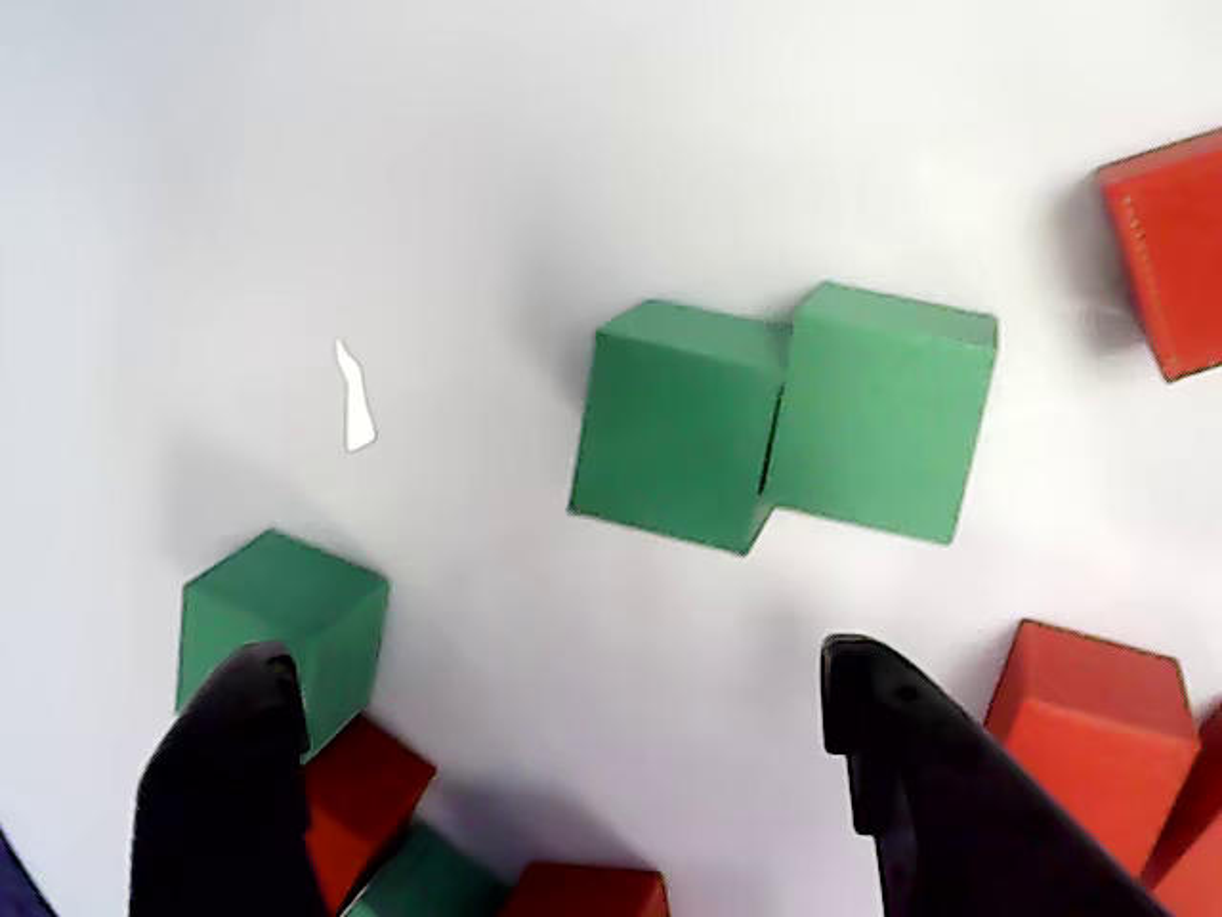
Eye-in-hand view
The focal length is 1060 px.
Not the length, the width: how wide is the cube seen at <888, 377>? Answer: About 2.0 cm, judging by the image.
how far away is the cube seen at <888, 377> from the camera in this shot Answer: Somewhere near 10.2 cm.
